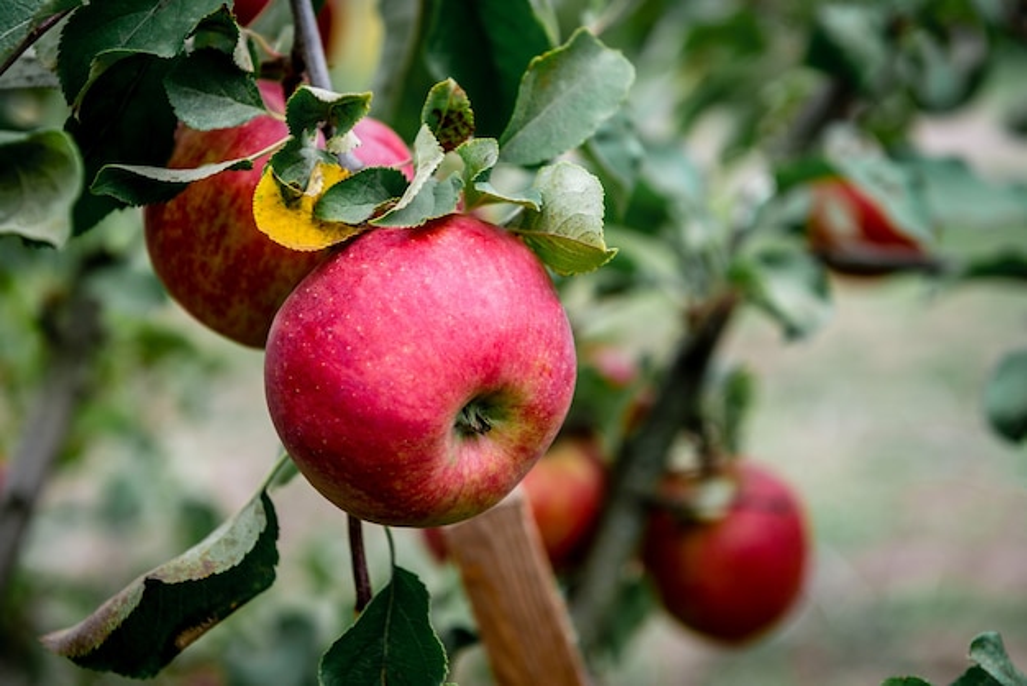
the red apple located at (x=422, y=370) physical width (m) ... 0.08
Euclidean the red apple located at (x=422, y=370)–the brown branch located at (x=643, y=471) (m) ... 0.41
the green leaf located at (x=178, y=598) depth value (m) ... 0.44
